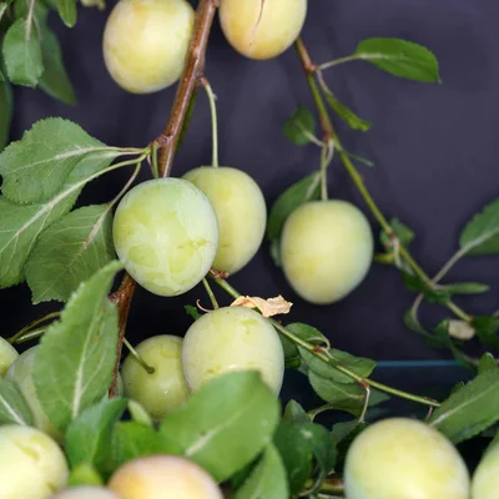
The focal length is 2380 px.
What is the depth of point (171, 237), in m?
0.82
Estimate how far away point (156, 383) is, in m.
0.86
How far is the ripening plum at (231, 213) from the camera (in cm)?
89.4
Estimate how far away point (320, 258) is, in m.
0.94
